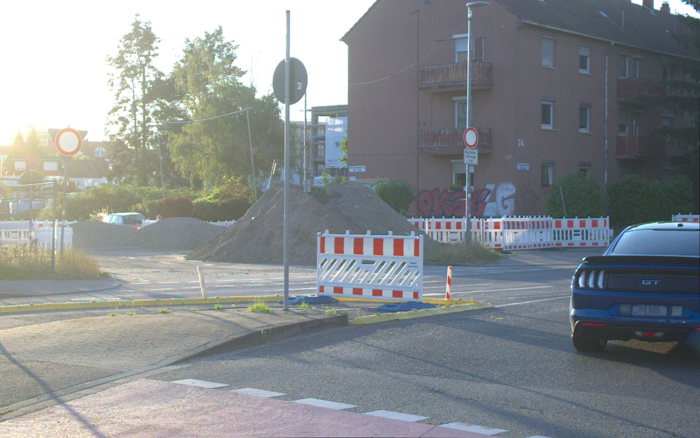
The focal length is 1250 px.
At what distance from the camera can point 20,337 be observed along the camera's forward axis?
13375 mm

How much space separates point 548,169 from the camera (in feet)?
180

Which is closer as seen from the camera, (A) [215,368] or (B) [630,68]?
(A) [215,368]

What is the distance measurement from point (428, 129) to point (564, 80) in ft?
21.2

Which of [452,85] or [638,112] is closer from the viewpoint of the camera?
[452,85]

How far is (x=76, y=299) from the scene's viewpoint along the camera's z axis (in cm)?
2018

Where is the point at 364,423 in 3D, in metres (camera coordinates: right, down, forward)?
(0.12, 1.49, 8.94)

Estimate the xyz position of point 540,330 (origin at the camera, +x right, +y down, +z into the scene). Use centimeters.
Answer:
(239, 142, 1546)

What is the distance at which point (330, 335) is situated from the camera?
14465 mm

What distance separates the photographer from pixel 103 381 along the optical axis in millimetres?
10711

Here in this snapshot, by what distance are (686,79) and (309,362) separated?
57299mm

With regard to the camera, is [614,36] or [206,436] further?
[614,36]

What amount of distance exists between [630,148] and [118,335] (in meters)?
50.4

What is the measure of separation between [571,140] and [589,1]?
10.6m

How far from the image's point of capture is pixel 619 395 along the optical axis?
1035cm

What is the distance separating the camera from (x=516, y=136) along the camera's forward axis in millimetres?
54033

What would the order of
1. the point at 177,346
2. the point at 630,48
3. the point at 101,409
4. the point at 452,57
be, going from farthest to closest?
the point at 630,48, the point at 452,57, the point at 177,346, the point at 101,409

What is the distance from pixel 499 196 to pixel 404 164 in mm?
5420

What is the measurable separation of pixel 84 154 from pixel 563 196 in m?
29.2

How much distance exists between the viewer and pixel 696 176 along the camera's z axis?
54.5 metres

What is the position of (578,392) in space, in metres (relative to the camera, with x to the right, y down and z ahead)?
(1.91, 1.46, 10.34)

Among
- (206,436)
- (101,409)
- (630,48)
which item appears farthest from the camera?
(630,48)

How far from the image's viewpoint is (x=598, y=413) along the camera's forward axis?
9.46 meters
